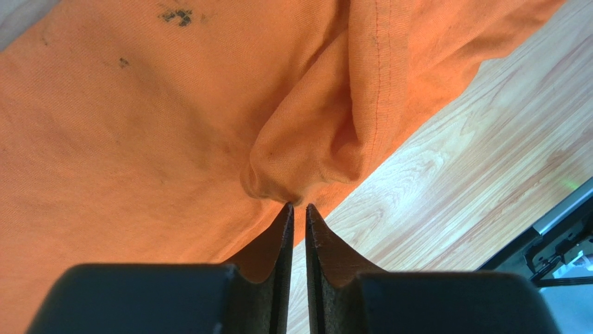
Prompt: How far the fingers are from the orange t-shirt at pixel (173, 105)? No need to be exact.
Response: Close to 74 mm.

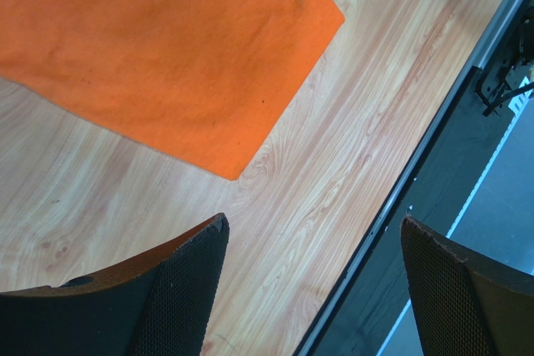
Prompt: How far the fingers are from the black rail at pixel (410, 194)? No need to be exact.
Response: Close to 285 mm.

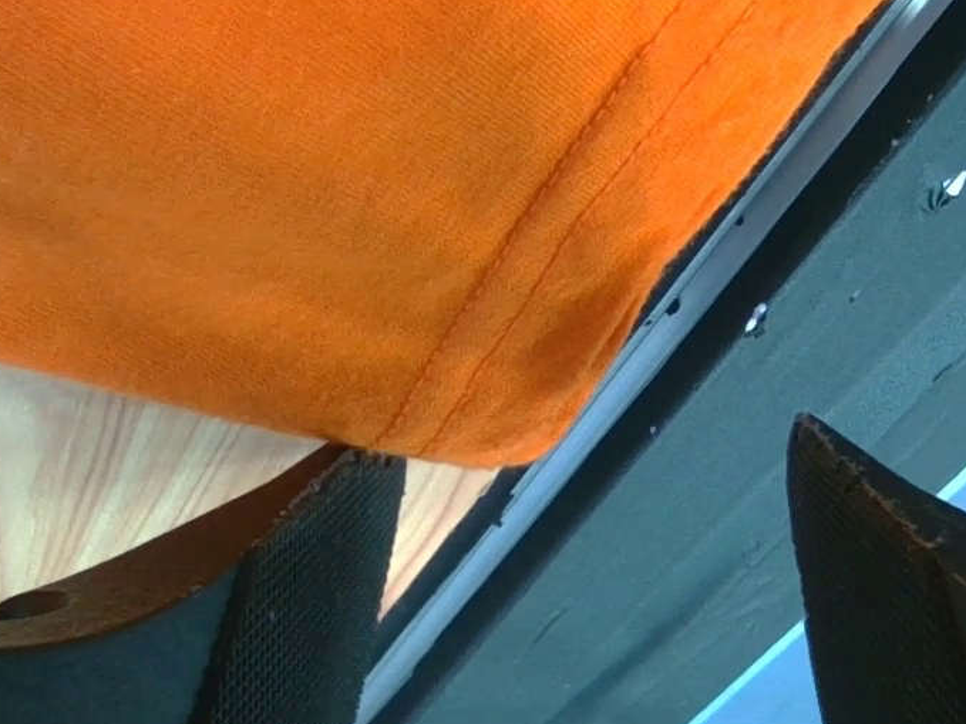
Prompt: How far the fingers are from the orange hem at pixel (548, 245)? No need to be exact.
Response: Close to 44 mm.

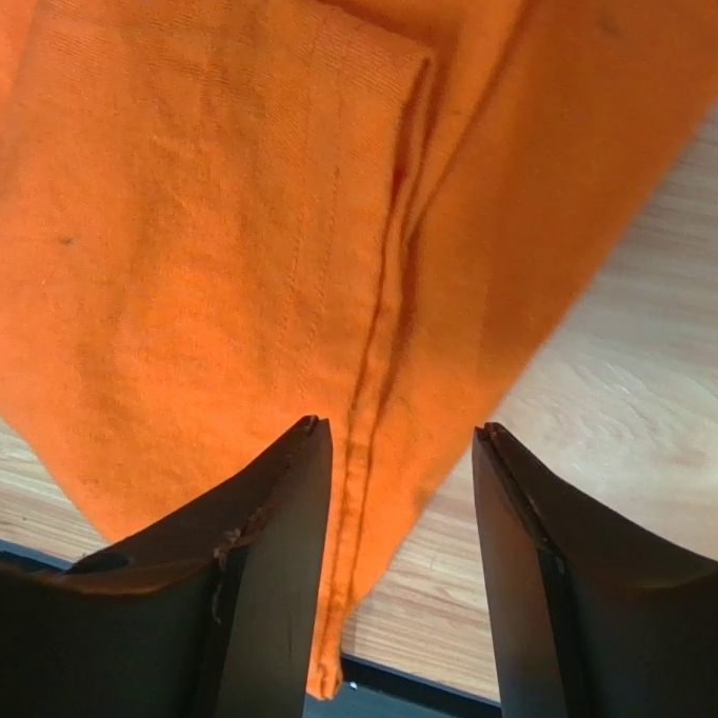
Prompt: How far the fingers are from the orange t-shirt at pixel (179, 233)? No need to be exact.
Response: Close to 66 mm.

